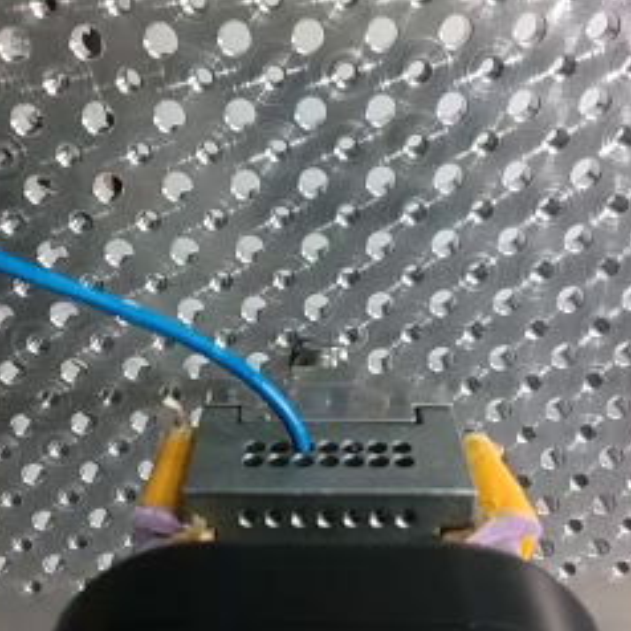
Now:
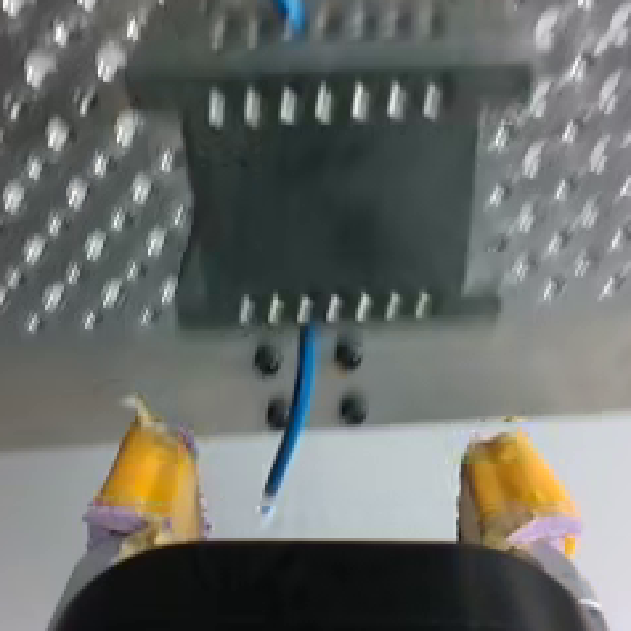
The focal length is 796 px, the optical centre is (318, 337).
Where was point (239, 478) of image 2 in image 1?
out of view
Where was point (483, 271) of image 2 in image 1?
hidden
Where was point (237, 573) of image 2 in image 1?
on the gripper
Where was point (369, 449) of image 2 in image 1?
out of view
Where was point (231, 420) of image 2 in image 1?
out of view
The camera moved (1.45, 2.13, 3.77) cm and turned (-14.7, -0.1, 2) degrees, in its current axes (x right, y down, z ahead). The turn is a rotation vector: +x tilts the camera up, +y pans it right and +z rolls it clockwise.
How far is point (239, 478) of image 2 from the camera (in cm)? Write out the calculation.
Match in image 1: out of view, so can't triangulate
Depth by eye: about 34.0 cm
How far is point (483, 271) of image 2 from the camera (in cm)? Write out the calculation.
Match in image 1: hidden, so can't triangulate
Depth by eye: about 26.8 cm
